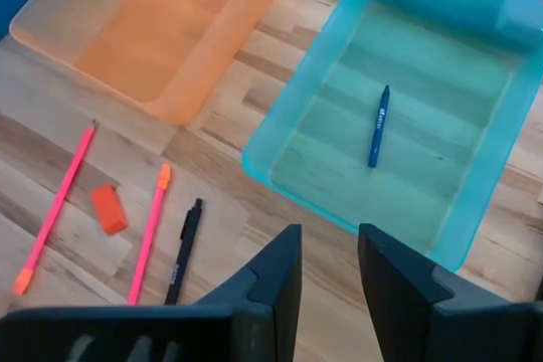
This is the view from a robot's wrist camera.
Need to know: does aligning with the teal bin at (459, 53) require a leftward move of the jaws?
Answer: No
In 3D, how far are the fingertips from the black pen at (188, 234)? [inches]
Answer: 9.4 in
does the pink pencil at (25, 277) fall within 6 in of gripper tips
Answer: No
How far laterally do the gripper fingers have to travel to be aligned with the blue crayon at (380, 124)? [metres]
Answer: Right by 0.066 m
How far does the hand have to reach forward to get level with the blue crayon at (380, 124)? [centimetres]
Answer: 23.0 cm
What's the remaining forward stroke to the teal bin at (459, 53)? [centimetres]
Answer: 27.9 cm
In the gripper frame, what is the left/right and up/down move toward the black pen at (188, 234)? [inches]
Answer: Left by 4.8 in, down by 4.0 in
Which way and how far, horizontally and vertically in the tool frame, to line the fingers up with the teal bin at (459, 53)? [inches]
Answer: Right by 6.2 in, up by 2.5 in
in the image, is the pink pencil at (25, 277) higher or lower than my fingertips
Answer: Lower
